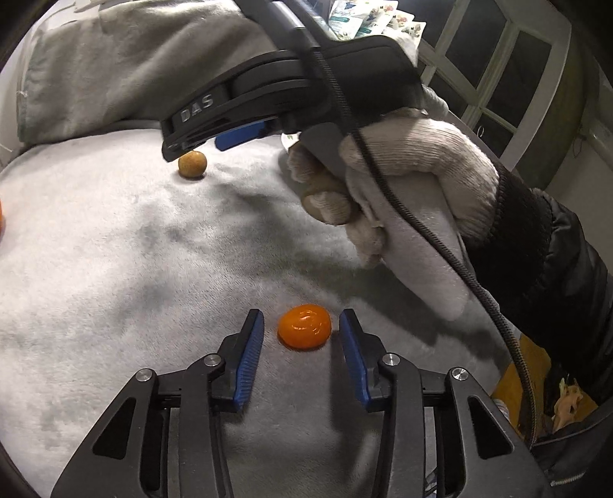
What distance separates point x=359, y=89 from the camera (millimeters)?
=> 73 mm
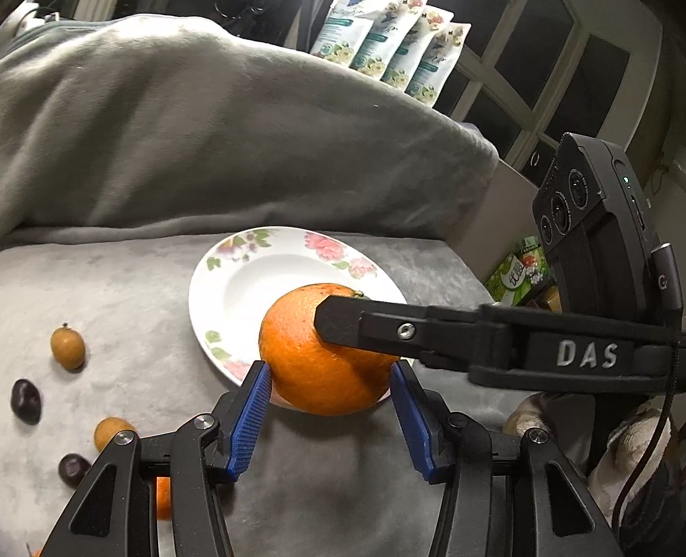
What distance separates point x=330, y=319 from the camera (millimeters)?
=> 106 mm
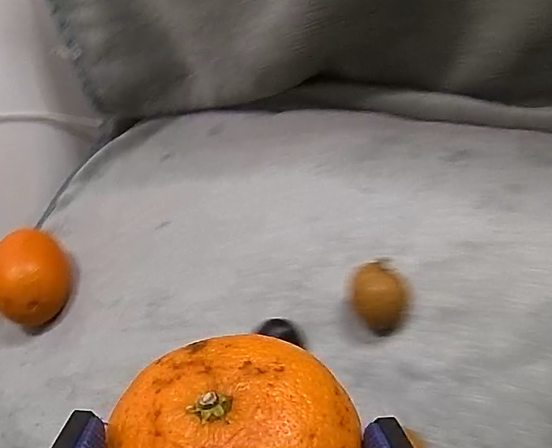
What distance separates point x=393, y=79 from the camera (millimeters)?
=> 307 mm
